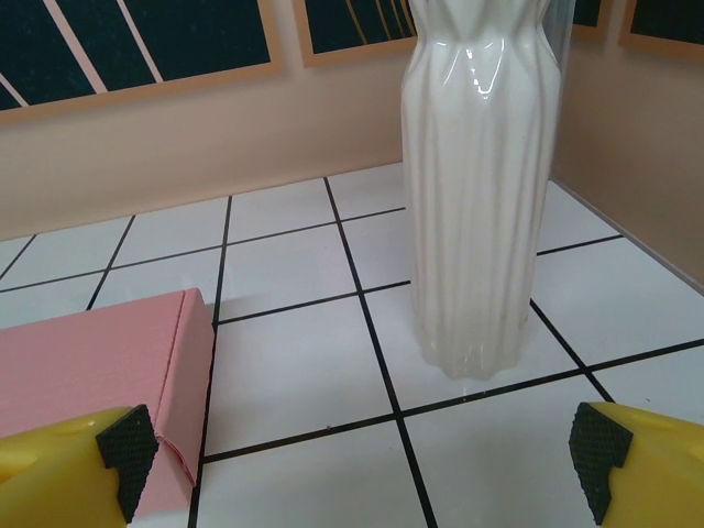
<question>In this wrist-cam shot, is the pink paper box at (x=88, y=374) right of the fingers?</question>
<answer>no</answer>
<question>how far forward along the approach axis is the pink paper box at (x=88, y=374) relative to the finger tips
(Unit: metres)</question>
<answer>That'd be 0.094 metres.</answer>
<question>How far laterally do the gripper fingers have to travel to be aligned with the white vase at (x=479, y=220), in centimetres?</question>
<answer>Best guess: 4.8 centimetres right.</answer>
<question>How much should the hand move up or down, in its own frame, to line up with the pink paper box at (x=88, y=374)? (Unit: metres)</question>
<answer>Shift 0.065 metres down.</answer>
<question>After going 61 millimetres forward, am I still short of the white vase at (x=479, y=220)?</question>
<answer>yes</answer>
